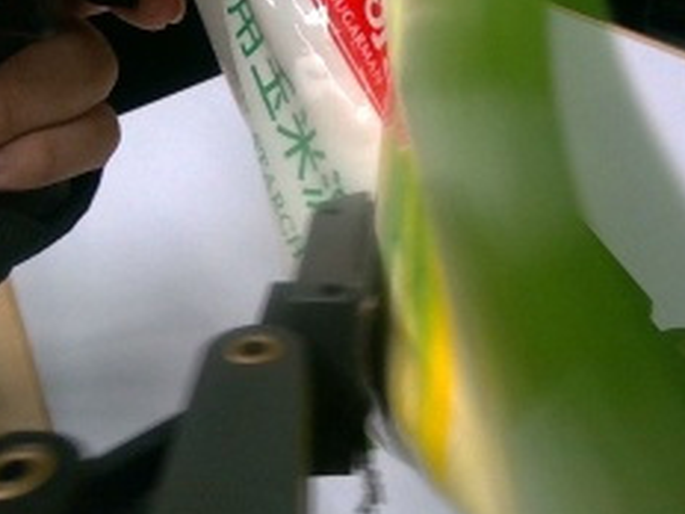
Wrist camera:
Can you tell how far pixel (51, 84) is from the camera?
Options: 0.157 m | 0.268 m
0.157 m

Report the depth value at pixel (624, 90).
Options: 0.112 m | 0.228 m | 0.466 m | 0.055 m
0.466 m

depth from camera for pixel (228, 240)
Options: 0.623 m | 0.423 m
0.423 m

What's the depth of pixel (237, 199) in this frame?
Options: 0.213 m | 0.310 m | 0.453 m | 0.146 m
0.453 m

How far from pixel (228, 240) is pixel (677, 175)?
Options: 1.701 m | 0.521 m | 0.289 m | 0.942 m
0.289 m

